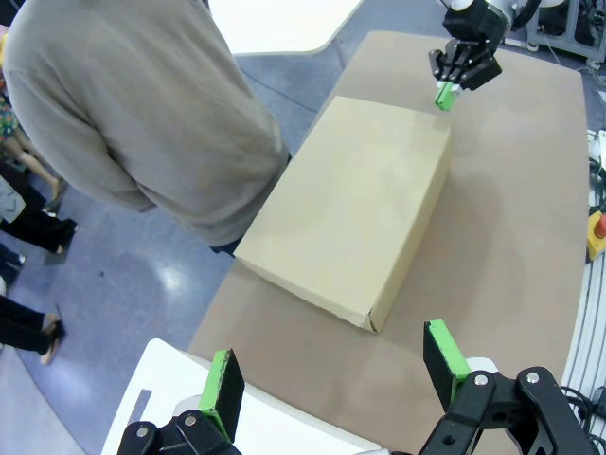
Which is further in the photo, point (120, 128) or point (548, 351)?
point (120, 128)

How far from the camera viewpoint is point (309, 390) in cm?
49.2

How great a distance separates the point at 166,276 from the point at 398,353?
5.628ft

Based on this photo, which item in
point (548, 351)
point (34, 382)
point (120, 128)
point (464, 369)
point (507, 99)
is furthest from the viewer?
point (34, 382)

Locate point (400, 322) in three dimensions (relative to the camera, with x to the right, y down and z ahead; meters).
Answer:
(0.147, 0.137, 0.499)

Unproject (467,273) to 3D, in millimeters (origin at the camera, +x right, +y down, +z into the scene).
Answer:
(258, 64, 499)

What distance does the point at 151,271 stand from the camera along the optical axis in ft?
6.417

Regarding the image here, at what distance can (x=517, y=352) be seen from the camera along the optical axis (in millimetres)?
422

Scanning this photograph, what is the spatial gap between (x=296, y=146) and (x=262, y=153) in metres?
1.210

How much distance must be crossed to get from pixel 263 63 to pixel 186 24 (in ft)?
6.828

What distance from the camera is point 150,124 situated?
1.684 feet

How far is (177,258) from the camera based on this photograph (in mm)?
1939

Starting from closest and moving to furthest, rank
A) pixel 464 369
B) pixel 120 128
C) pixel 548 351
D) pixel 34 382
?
pixel 464 369 → pixel 548 351 → pixel 120 128 → pixel 34 382

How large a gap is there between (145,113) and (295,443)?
56.9cm

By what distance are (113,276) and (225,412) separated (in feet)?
7.606

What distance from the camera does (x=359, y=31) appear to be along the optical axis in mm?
2240

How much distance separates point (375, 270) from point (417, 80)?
1.717 feet

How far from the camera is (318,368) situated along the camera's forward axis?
504 mm

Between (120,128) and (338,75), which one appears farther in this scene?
(338,75)

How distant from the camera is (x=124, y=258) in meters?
2.085

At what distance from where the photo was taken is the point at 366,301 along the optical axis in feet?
1.321

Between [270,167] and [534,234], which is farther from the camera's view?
[270,167]

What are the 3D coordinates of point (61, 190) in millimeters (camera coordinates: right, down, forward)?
(-2274, -402, 2656)
